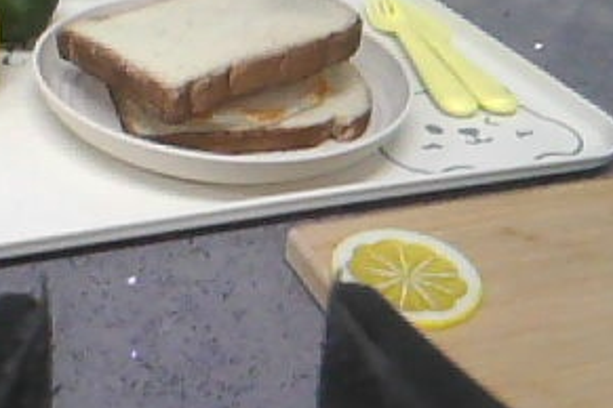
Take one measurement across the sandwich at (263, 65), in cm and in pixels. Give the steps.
Actual size ≈ 12.3 cm
Edge pixels: (106, 84), (351, 55)
Apparent size = √((351 - 106)² + (84 - 55)²) = 247 px
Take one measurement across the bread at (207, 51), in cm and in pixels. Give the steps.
Actual size ≈ 13.7 cm
Edge pixels: (99, 77), (357, 16)
Apparent size = √((357 - 99)² + (77 - 16)²) = 265 px
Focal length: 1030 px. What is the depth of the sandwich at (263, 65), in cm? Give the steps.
Depth = focal length × actual size / apparent size = 1030 × 12.3 / 247 = 51.3 cm
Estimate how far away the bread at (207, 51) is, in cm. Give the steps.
Depth = focal length × actual size / apparent size = 1030 × 13.7 / 265 = 53.2 cm
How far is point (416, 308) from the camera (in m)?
0.39
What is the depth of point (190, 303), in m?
0.41
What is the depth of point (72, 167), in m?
0.49
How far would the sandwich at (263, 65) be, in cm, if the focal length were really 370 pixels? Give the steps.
Depth = focal length × actual size / apparent size = 370 × 12.3 / 247 = 18.4 cm
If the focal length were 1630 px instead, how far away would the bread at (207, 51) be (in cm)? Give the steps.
Depth = focal length × actual size / apparent size = 1630 × 13.7 / 265 = 84.3 cm
